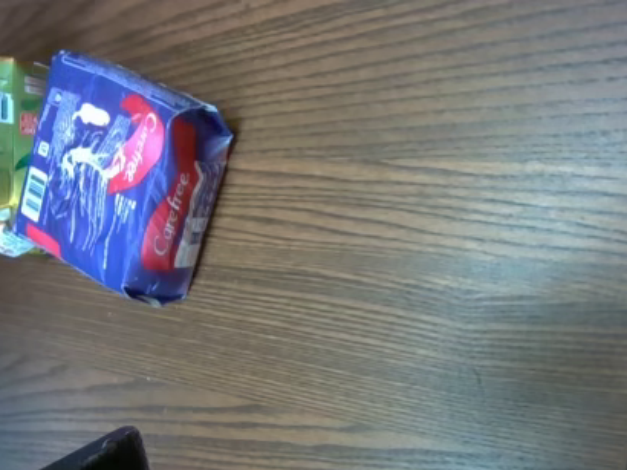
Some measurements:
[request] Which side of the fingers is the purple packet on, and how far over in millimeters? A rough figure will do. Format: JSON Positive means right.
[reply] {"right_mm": -148}
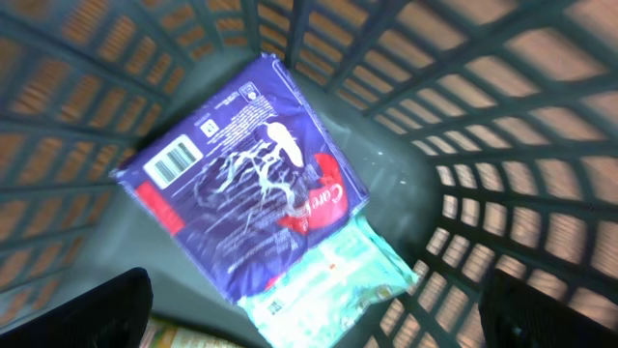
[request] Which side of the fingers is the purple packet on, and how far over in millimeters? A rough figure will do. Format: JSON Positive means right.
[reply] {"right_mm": -39}
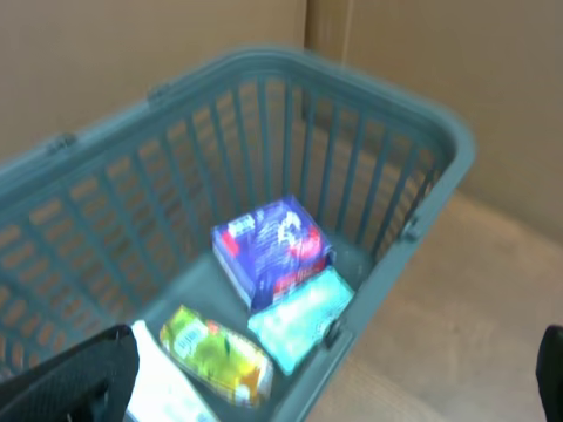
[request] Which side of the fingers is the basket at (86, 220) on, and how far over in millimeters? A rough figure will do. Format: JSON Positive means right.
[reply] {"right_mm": -233}
